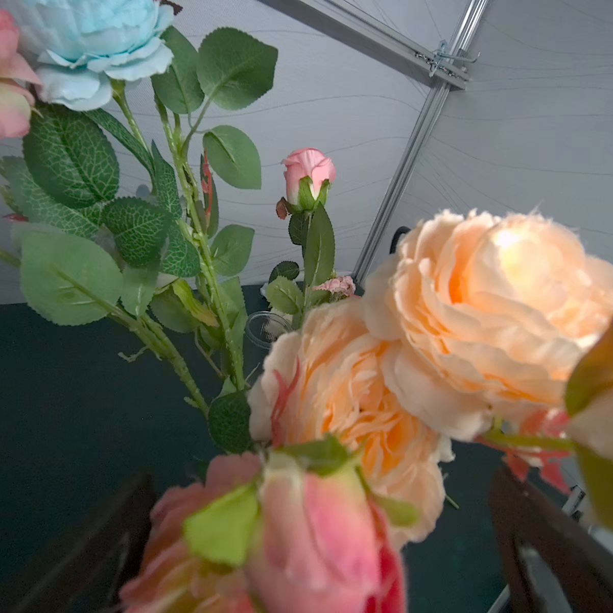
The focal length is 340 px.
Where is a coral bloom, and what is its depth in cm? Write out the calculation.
Location: (334, 397)
Opposite edges: (274, 344), (438, 466)
Apparent span = √((438 - 274)² + (466 - 344)²) = 204 px
True span ≈ 6.5 cm
Distance = focal length · true span / apparent span = 340 · 6.5 / 204 = 10.8 cm
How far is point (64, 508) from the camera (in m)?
0.398
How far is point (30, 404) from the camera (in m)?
0.473
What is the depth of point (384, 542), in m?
0.068
